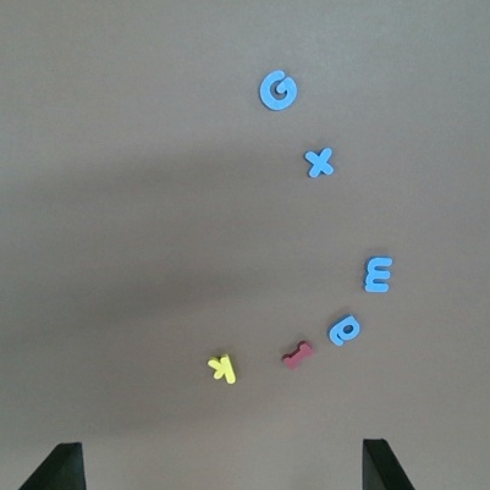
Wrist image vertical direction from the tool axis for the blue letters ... Up
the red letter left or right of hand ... Right
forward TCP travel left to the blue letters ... 32 cm
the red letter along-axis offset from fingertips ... 34 cm
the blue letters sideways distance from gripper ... Right: 14 cm
